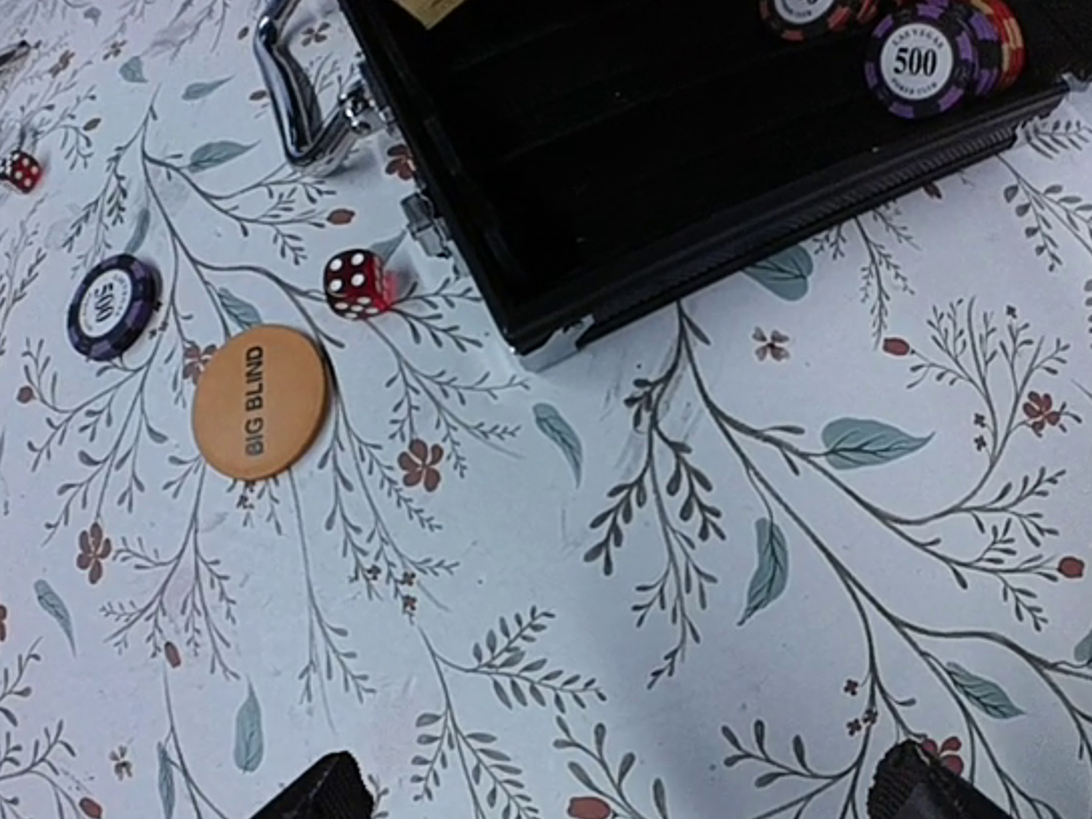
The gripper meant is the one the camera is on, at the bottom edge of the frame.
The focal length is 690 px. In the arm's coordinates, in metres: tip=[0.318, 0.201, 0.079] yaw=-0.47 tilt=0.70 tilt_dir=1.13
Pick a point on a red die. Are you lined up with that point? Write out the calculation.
Red die: pixel (356, 284)
Spot straight below the gripper: (627, 721)
Error right in the picture ≈ -0.072 m
Error up in the picture ≈ 0.117 m
Picture right, in the arm's axes = (cos(yaw), sin(yaw)) = (cos(-0.47), sin(-0.47)) = (0.892, -0.453)
Picture up, in the arm's axes = (-sin(yaw), cos(yaw)) = (0.453, 0.892)
Move = error right · picture right + error up · picture up = -0.072 · (0.892, -0.453) + 0.117 · (0.453, 0.892) = (-0.011, 0.137) m
Target = tip + move = (0.318, 0.201) + (-0.011, 0.137) = (0.307, 0.338) m
Distance to move = √((-0.011)² + 0.137²) = 0.137 m
Lined up (within 0.02 m)? 0.137 ≥ 0.02, so no
